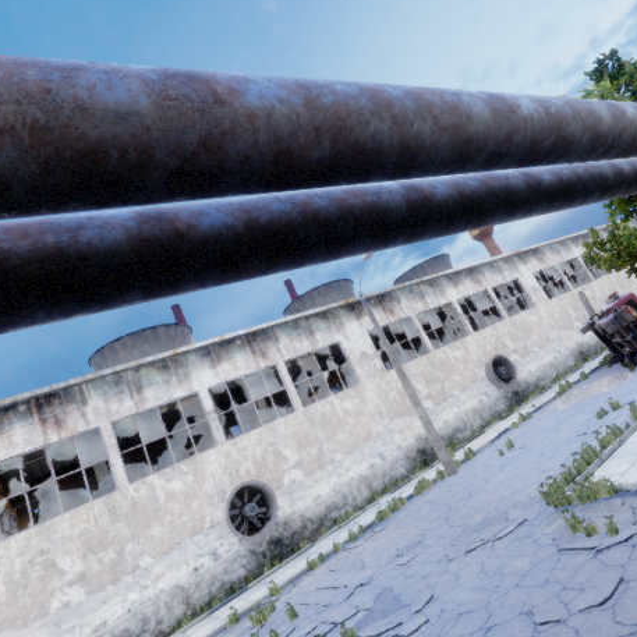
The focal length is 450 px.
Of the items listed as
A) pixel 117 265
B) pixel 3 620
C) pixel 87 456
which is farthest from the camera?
pixel 87 456

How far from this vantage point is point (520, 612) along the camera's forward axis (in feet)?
23.7

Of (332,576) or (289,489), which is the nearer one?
(332,576)

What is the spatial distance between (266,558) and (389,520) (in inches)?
225

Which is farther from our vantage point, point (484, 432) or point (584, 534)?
point (484, 432)

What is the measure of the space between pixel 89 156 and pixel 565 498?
11583 mm

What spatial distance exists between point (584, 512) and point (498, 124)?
9.45 meters

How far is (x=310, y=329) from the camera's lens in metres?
24.8

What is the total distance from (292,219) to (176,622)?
19030 mm

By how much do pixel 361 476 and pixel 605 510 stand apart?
47.8ft

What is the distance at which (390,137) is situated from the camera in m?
2.38

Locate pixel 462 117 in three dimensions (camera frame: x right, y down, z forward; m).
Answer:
(0.91, -1.28, 2.68)

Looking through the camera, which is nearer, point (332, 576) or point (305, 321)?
point (332, 576)

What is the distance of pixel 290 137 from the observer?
2.04 meters

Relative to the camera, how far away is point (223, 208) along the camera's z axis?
9.55 feet

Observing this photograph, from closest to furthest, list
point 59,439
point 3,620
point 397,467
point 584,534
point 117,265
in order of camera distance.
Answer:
point 117,265, point 584,534, point 3,620, point 59,439, point 397,467

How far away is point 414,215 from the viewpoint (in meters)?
3.74

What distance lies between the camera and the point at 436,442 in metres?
19.6

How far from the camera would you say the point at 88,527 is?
17.5 metres

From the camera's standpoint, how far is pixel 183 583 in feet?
58.9

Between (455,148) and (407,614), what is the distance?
945cm

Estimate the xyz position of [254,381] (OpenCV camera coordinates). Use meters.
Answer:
(-3.46, 3.32, 25.12)

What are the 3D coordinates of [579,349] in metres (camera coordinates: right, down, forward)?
(20.25, 2.27, 33.93)
